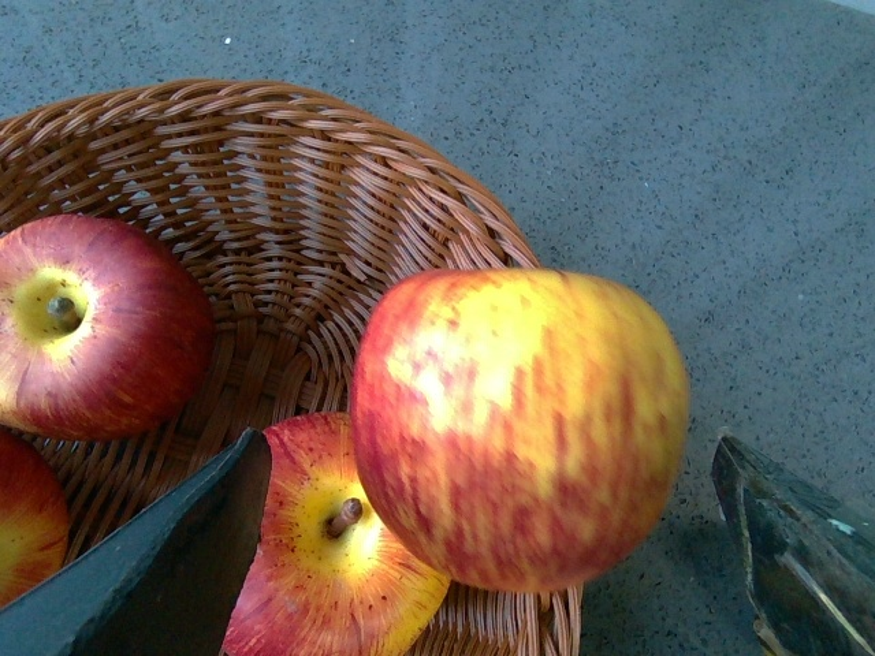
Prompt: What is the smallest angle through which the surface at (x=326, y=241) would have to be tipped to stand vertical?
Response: 25°

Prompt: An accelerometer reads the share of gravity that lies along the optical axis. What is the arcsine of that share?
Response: 67°

